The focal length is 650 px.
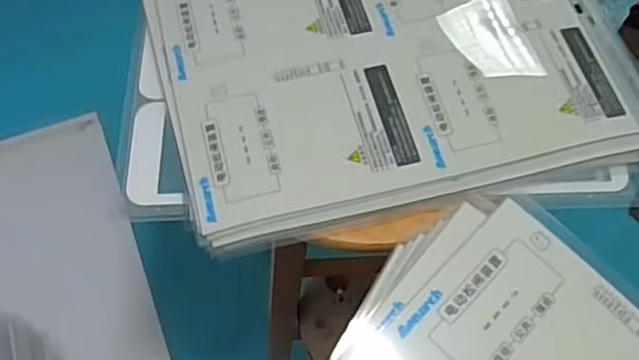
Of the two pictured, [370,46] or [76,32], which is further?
[76,32]

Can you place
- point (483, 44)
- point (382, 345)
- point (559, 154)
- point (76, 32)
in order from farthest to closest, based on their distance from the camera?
point (76, 32), point (483, 44), point (559, 154), point (382, 345)

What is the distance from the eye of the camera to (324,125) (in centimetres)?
53.0

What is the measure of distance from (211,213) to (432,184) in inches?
6.84

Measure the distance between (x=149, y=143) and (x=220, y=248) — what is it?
0.387 feet

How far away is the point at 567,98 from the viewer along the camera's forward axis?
1.771 feet

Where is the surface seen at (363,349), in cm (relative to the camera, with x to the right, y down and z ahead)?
(2.9, 10.8, 40.4)

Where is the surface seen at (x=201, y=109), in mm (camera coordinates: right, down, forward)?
(-96, -57, 542)

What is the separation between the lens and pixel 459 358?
40.2cm

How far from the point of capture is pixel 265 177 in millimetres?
507

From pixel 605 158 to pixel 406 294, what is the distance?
0.729 feet

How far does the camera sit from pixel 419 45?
1.869 feet

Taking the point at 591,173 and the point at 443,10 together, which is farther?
the point at 443,10

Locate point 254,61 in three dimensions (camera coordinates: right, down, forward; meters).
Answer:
(-0.055, -0.101, 0.564)

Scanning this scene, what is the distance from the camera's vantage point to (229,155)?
519 millimetres

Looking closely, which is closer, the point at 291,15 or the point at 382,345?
the point at 382,345

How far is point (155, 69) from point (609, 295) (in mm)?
408

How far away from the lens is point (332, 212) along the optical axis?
19.72 inches

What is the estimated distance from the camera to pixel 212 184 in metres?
0.51

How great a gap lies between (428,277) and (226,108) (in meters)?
0.23

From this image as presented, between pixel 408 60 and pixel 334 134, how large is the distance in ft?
0.33

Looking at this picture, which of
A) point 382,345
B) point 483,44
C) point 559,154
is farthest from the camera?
point 483,44

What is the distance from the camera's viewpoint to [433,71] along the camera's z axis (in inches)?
21.89
